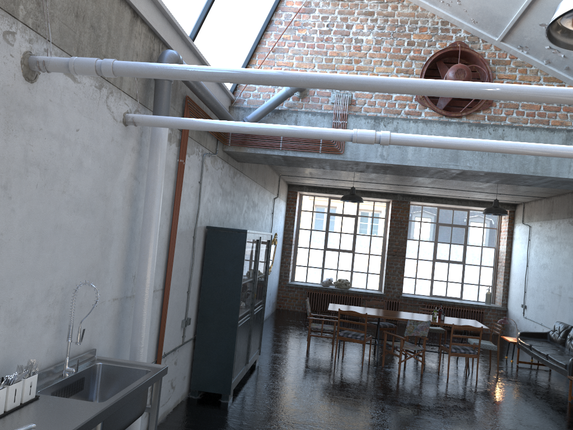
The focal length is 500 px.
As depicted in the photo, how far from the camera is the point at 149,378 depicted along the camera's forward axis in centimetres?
347

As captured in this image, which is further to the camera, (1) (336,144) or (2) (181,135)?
(1) (336,144)

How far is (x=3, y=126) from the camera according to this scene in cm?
271

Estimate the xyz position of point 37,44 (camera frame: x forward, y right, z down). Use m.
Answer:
(2.93, -1.47, -1.01)

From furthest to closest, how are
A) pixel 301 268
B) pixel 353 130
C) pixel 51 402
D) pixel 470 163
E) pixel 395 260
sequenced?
pixel 301 268, pixel 395 260, pixel 470 163, pixel 353 130, pixel 51 402

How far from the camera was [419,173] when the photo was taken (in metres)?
7.64

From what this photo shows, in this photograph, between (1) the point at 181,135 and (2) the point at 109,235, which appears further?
(1) the point at 181,135

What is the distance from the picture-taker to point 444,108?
24.0 ft

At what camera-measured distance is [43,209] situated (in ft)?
10.3

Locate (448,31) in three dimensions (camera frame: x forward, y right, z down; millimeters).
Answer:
(7118, 2324, -2637)

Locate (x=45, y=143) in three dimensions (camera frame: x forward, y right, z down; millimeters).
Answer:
(3100, -1505, -449)

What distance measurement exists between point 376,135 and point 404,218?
38.2 ft

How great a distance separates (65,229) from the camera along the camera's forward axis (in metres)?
3.41

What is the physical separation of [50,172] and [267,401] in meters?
4.73

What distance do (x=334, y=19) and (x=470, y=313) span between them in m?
10.4

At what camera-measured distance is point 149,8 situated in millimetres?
4338

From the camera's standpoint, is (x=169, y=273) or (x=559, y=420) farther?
(x=559, y=420)

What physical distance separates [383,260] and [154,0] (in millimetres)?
12636

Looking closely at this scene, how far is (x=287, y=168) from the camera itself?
12.0m

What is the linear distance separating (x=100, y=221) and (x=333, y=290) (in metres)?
11.9

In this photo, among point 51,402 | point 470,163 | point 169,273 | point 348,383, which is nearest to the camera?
point 51,402

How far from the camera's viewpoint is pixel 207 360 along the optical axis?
6.61m

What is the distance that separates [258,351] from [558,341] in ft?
20.2
